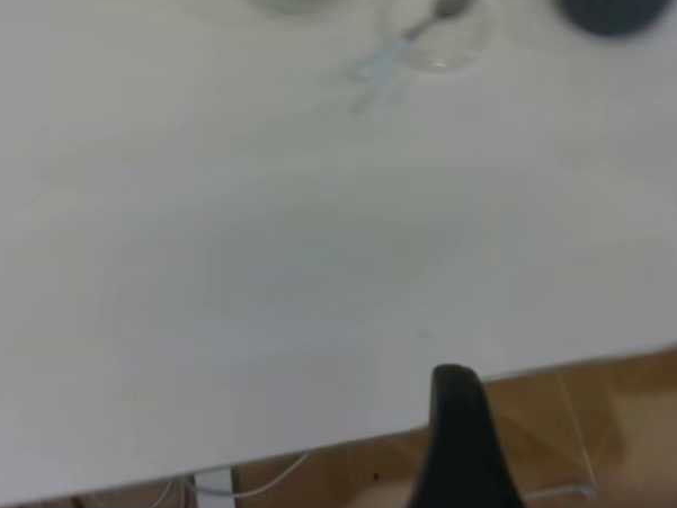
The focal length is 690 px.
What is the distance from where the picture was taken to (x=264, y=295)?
0.488 m

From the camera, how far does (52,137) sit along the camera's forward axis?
21.04 inches

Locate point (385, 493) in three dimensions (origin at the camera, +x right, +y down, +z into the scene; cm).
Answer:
(0.6, 3.0, 8.5)

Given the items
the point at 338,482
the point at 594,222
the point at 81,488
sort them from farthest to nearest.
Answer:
the point at 338,482
the point at 594,222
the point at 81,488

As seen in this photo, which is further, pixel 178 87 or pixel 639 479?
pixel 639 479

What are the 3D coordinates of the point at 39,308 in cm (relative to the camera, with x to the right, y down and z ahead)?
(-20.8, 3.8, 48.7)

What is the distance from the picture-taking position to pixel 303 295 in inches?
19.22

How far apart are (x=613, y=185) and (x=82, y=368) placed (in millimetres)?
401

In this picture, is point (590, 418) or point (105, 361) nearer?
point (105, 361)

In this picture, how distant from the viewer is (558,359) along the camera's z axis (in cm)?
47.0

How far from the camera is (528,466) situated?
53.27 inches

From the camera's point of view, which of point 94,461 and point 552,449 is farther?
point 552,449

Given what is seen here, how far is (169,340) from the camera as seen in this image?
0.478 m

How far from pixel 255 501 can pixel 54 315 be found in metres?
0.943

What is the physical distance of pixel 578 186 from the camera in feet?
1.690

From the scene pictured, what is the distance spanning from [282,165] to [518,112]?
7.41 inches

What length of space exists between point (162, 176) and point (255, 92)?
9.9 cm

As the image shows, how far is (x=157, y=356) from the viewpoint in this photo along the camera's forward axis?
0.474 meters

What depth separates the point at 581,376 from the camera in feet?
4.647

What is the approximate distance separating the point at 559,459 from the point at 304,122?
1.066 meters

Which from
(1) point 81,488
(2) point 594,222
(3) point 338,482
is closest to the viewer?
(1) point 81,488

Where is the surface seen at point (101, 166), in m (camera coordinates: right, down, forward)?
(-0.178, -0.066, 0.525)

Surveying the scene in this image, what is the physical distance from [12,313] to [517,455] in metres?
1.109
